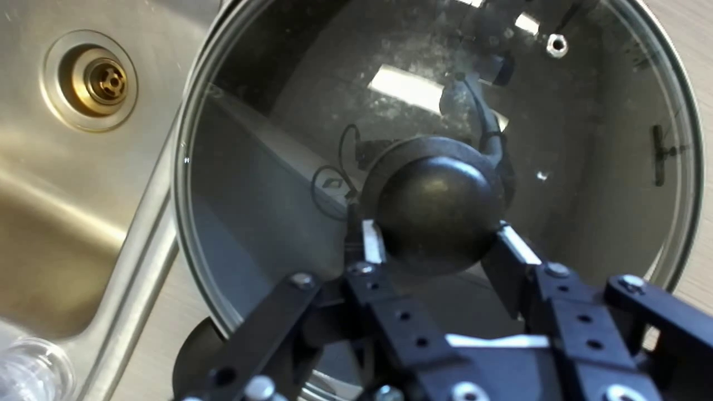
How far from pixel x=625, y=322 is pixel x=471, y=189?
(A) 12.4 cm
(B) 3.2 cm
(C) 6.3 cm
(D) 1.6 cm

(C) 6.3 cm

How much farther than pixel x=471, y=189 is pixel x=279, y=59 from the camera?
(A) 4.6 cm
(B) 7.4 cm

(A) 4.6 cm

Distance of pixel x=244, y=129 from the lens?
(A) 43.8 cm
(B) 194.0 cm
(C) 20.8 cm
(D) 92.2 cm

(C) 20.8 cm

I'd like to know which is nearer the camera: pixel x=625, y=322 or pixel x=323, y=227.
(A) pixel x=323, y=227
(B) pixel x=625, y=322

(B) pixel x=625, y=322

